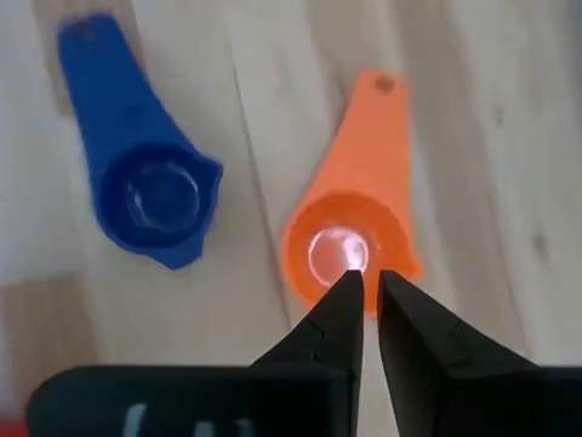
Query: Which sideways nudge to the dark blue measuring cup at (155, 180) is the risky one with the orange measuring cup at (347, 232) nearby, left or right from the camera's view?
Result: right
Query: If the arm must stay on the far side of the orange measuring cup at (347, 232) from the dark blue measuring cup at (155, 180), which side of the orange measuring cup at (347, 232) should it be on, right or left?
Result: right
